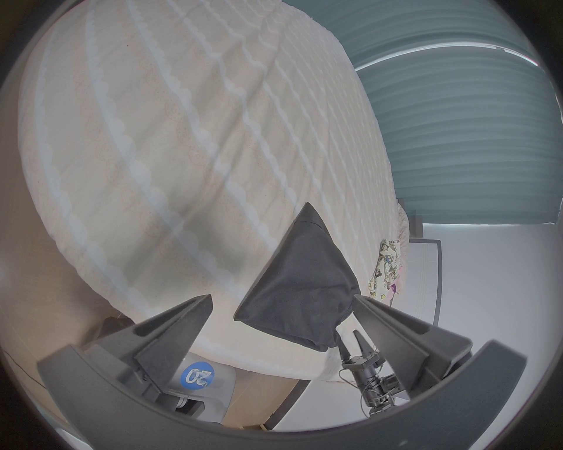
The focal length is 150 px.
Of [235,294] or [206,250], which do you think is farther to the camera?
[235,294]

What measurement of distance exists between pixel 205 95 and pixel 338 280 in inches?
14.32

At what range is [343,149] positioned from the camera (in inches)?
14.67

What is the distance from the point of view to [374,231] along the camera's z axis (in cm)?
57.8

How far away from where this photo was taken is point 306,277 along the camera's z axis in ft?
0.738

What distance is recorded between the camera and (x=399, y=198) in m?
1.493

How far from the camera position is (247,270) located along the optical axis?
0.177m

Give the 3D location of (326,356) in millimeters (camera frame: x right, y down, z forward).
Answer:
(128, 369, 336)

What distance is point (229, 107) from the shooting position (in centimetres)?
15.3

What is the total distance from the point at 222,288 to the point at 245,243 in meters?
0.058

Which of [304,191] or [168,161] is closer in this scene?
[168,161]

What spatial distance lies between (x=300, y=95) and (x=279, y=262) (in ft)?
1.068

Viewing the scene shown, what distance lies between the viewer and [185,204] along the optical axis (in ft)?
0.425

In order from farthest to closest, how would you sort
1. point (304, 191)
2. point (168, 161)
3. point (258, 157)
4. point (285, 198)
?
point (304, 191), point (285, 198), point (258, 157), point (168, 161)

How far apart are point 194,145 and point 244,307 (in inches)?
7.36

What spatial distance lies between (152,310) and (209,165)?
0.516 feet

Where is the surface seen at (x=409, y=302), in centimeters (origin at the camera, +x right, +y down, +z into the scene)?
(108.0, 65.0, 95.7)

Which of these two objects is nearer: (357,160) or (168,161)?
(168,161)

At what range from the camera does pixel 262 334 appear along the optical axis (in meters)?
0.189

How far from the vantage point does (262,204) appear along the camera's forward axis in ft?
0.636

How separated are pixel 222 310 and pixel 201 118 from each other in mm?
215

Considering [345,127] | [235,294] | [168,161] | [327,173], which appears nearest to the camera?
[168,161]

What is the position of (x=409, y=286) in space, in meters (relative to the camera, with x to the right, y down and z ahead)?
(1.144, 0.544, 1.052)
